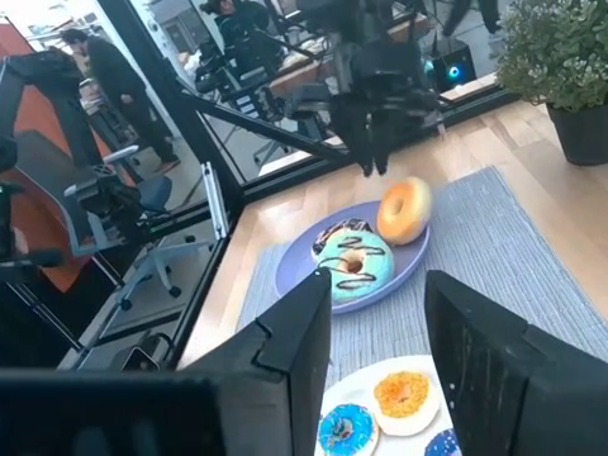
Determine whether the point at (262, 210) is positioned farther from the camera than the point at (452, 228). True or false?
true
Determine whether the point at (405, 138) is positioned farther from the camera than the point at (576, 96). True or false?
true
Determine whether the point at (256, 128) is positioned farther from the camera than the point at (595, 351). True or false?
true
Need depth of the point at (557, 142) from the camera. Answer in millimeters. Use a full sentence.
The point at (557, 142) lies at roughly 515 millimetres from the camera.
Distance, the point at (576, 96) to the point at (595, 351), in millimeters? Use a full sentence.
The direct distance between the point at (576, 96) and the point at (595, 351) works out to 246 millimetres.
